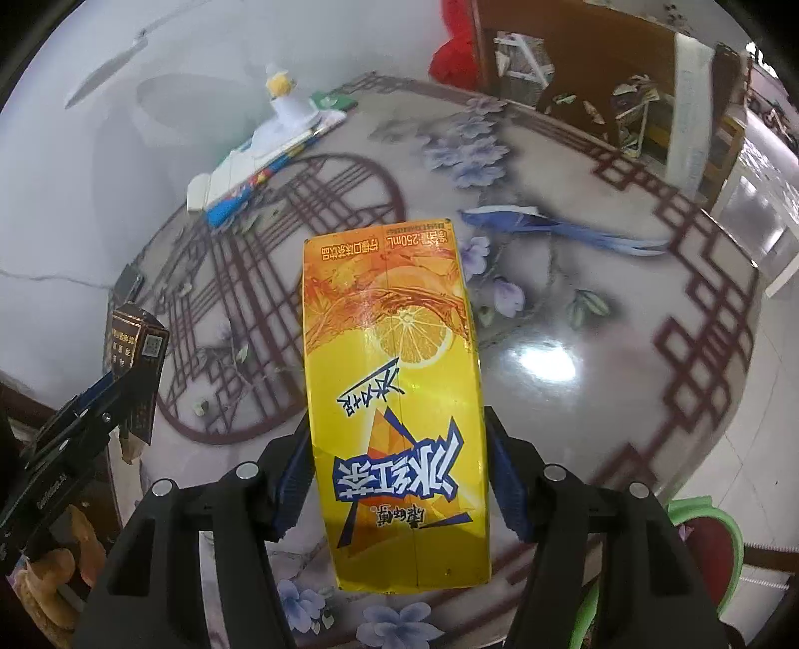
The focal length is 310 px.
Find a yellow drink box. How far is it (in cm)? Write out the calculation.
Location: (392, 373)
Endpoints: (309, 416), (481, 400)
Size in pixels = √((481 − 309)² + (416 − 400)²) = 173 px
Actual size ≈ 5.5 cm
Depth = focal length × actual size / size in pixels = 310 × 5.5 / 173 = 9.9 cm
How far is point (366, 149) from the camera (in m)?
0.375
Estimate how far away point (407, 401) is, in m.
0.093
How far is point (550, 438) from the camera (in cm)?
18.0
